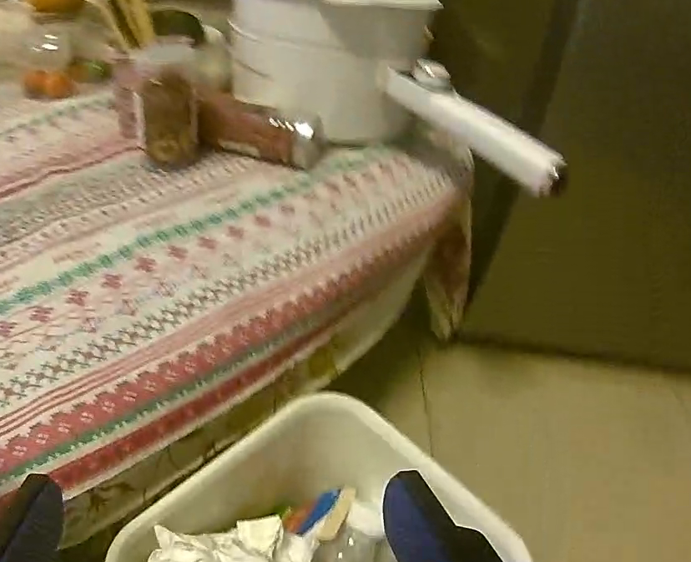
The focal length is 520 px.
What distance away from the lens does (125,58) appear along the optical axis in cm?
45.3

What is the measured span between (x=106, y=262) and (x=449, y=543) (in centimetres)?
34.5

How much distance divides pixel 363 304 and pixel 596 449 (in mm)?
543

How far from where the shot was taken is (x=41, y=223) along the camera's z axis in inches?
14.79

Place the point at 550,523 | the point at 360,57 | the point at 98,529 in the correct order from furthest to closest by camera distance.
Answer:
1. the point at 550,523
2. the point at 360,57
3. the point at 98,529

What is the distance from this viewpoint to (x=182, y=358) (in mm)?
306

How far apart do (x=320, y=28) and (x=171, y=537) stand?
44.9 cm

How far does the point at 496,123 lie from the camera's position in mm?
434

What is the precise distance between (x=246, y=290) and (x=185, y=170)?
0.611ft

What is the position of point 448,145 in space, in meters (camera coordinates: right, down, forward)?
(0.126, -0.159, 0.585)

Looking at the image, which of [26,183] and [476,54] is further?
[476,54]

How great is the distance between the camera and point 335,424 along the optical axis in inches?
14.47

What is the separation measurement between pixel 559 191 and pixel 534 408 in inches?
17.65

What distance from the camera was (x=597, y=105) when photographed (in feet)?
1.762

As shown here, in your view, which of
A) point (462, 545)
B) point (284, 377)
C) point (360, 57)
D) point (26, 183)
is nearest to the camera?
point (462, 545)

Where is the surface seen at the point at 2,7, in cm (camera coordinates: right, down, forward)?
(-56.5, -52.1, 67.3)

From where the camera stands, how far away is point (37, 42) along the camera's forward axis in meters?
0.537

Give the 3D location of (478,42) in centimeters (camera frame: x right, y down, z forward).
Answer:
(23.0, -38.1, 74.7)

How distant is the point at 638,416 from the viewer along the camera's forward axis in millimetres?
806

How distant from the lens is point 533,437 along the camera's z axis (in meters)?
0.718

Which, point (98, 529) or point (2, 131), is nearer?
point (98, 529)

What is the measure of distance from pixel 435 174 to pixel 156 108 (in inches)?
11.39

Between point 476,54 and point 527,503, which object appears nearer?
point 527,503
